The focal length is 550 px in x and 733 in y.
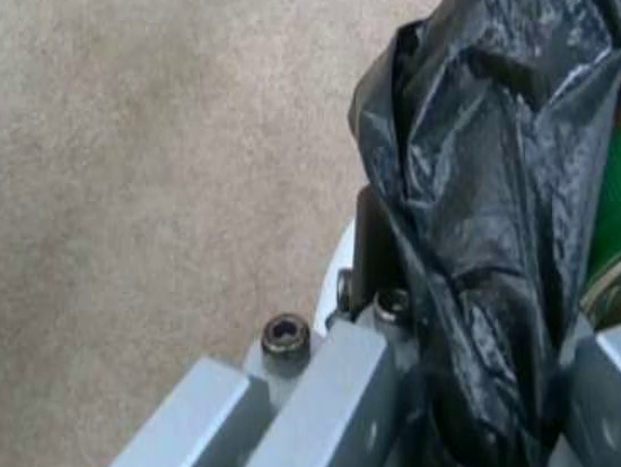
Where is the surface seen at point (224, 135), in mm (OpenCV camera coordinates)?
(-82, -73, 553)

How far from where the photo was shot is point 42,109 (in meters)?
0.51

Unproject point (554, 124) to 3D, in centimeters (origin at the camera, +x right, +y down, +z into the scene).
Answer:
(4.2, -1.4, 9.0)

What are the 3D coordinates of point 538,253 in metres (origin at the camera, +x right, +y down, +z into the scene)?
(0.038, 0.003, 0.087)

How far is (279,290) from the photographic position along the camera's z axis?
526 millimetres

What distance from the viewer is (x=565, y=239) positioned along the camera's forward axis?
0.289 feet

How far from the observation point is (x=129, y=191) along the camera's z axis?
513mm

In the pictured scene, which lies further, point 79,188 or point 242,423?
point 79,188

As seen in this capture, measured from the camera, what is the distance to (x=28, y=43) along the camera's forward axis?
523 mm

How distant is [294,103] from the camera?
0.58 metres

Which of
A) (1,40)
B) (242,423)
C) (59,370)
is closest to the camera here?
(242,423)

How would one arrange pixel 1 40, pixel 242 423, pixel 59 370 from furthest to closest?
1. pixel 1 40
2. pixel 59 370
3. pixel 242 423

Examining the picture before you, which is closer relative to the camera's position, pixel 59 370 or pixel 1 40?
pixel 59 370

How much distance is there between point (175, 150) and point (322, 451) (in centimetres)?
48.6

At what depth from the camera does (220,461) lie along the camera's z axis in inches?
3.15

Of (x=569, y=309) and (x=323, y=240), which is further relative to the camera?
(x=323, y=240)

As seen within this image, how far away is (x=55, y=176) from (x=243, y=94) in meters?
0.18

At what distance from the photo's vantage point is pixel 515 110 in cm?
9.1

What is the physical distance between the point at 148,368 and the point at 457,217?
427mm

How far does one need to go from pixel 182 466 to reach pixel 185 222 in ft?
1.50

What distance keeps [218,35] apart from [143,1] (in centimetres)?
7.5

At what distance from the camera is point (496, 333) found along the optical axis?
3.42 inches

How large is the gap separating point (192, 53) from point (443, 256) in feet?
1.68
